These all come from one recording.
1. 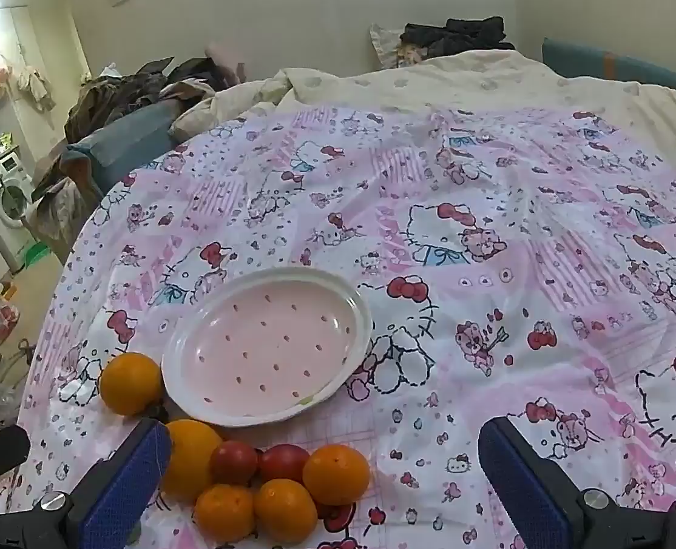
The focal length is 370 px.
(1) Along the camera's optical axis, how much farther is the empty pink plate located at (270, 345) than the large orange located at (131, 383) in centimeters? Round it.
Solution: 7 centimetres
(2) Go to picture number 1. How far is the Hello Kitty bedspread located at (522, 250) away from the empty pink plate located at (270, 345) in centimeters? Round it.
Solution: 28 centimetres
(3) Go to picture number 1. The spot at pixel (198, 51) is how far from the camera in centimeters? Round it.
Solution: 136 centimetres
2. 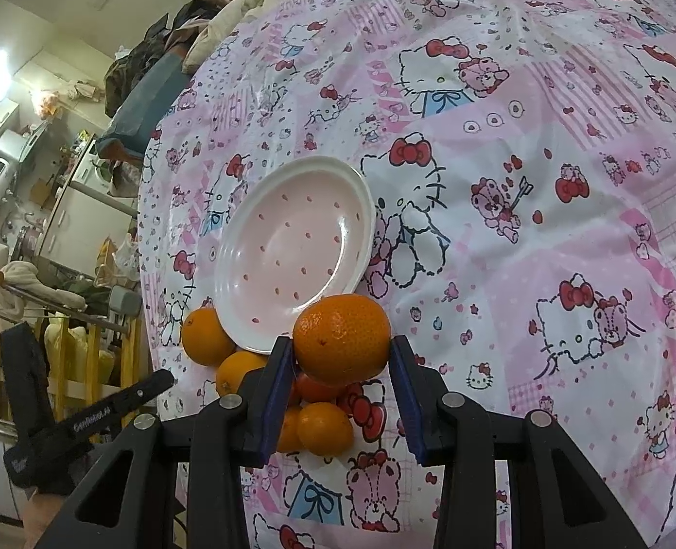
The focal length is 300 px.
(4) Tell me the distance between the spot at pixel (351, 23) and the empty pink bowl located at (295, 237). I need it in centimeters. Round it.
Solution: 36 centimetres
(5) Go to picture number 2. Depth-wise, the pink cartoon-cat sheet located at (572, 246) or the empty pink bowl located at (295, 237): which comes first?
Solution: The pink cartoon-cat sheet
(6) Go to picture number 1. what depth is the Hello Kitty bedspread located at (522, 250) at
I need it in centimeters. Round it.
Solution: 37 centimetres
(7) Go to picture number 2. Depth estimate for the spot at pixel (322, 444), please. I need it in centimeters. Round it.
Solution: 18 centimetres
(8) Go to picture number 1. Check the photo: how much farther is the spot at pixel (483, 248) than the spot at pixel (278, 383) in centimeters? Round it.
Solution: 8 centimetres
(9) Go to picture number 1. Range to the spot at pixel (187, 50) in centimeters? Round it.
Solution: 135 centimetres
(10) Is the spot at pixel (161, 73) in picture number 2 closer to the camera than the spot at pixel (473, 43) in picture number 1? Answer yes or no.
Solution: Yes
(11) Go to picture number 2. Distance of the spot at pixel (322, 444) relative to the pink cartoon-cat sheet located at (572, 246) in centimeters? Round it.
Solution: 22 centimetres
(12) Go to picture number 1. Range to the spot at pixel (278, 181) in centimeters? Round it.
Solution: 60 centimetres
